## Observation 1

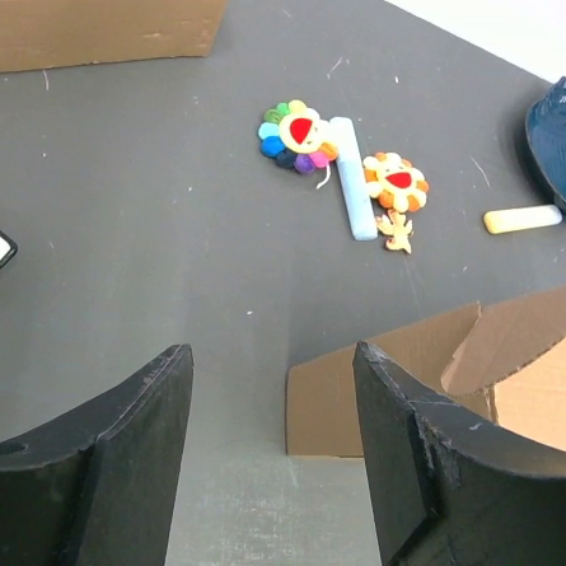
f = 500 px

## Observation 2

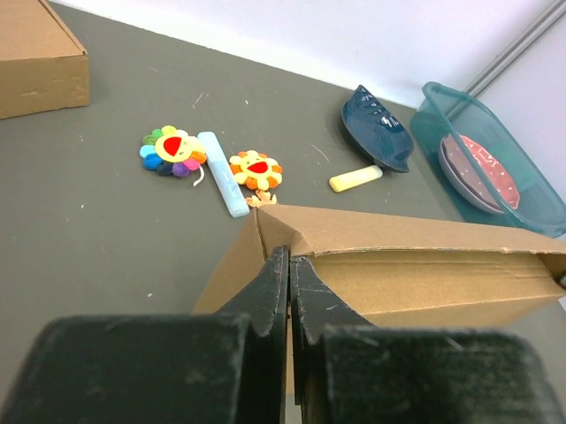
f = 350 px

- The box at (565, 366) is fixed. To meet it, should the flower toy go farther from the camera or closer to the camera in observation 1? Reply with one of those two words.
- closer
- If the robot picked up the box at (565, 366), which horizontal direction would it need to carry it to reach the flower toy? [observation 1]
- left
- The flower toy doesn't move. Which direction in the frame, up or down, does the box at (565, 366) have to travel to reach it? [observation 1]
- up
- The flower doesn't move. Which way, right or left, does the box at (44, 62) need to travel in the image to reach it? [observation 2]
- right
